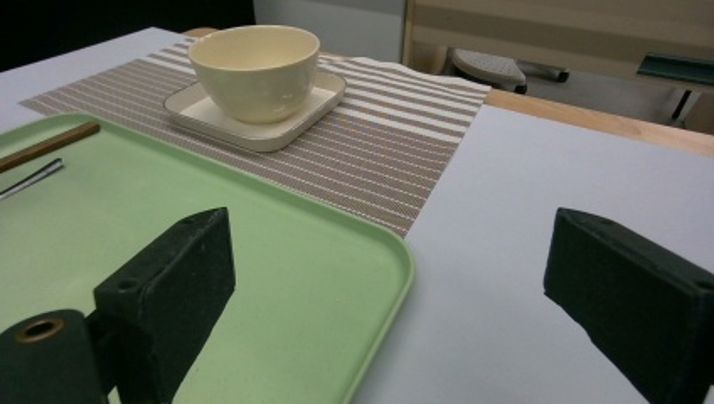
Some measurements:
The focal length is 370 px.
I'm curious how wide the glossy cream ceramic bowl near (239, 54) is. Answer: About 100 mm.
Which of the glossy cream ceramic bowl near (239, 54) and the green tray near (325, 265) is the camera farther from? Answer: The glossy cream ceramic bowl.
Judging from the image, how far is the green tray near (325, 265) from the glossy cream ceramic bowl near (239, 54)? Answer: About 270 mm.
